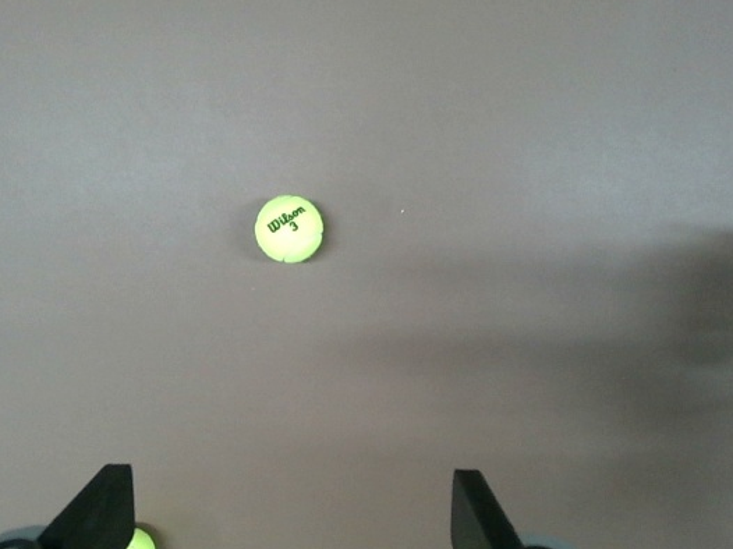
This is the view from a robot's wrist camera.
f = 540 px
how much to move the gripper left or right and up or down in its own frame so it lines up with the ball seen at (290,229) left 2.7 centimetres and up 9.5 centimetres
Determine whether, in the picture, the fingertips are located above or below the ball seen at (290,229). below
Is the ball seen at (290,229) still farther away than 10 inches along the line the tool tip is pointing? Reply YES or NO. YES
